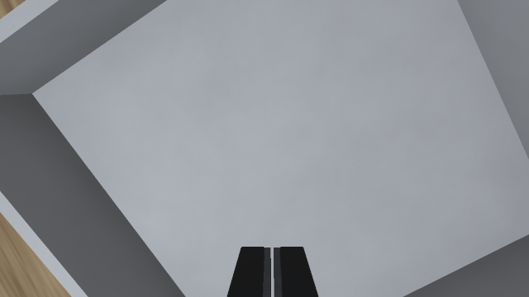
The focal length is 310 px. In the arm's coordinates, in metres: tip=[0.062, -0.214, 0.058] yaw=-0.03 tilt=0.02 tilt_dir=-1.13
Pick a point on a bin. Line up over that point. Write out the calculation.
Bin: pixel (269, 143)
Spot straight below the gripper: (269, 166)
Gap right in the picture ≈ 0.000 m
Gap up in the picture ≈ 0.017 m
Picture right, in the arm's axes = (cos(yaw), sin(yaw)) = (cos(-0.03), sin(-0.03)) = (1.000, -0.030)
Picture up, in the arm's axes = (-sin(yaw), cos(yaw)) = (0.030, 1.000)
Move = gap right * picture right + gap up * picture up = 0.000 * (1.000, -0.030) + 0.017 * (0.030, 1.000) = (0.001, 0.017) m
Target = tip + move = (0.062, -0.214) + (0.001, 0.017) = (0.063, -0.197) m
Length of the move = sqrt(0.001^2 + 0.017^2) = 0.017 m
Lined up to begin with (within 0.02 m)? 0.017 < 0.02, so yes
